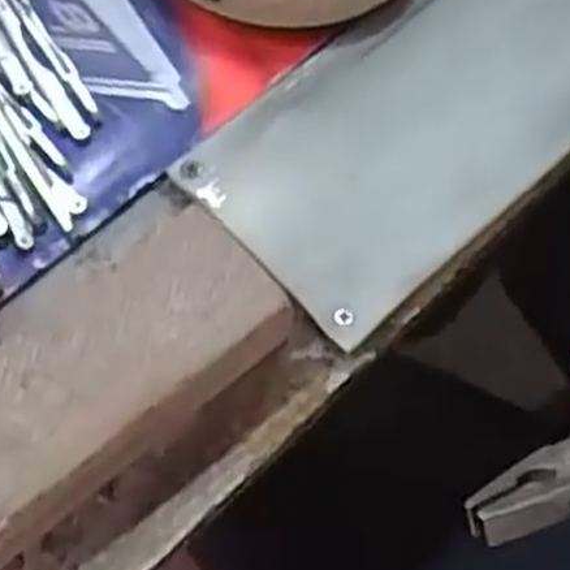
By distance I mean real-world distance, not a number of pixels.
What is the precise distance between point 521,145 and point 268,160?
0.092 m

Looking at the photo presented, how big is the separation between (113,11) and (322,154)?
0.364 feet

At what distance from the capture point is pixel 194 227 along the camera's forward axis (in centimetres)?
33.0

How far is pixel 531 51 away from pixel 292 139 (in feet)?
0.329

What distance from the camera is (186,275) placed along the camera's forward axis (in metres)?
0.321

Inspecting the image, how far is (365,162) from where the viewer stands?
372 mm

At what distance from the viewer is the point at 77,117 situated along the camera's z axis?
37.8cm

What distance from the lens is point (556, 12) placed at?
403 millimetres

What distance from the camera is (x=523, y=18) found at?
0.400 meters

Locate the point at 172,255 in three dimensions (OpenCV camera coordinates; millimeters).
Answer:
(-36, -9, 324)

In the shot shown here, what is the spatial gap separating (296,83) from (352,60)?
0.023 meters

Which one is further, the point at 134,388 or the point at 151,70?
the point at 151,70

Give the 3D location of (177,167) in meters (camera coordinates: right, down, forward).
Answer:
(-0.039, -0.043, 0.368)

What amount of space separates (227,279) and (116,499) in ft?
0.257

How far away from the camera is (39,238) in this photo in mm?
356

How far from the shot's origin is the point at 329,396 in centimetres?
34.1

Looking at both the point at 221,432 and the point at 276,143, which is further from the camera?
the point at 276,143

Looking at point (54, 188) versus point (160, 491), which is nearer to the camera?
point (160, 491)

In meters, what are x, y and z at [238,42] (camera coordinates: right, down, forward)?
(-0.018, -0.092, 0.386)

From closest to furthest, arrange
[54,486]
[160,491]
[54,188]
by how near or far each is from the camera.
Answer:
1. [54,486]
2. [160,491]
3. [54,188]

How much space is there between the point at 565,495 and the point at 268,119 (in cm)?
16.9

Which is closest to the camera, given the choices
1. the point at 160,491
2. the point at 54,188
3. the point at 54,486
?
the point at 54,486

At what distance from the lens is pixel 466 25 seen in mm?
396
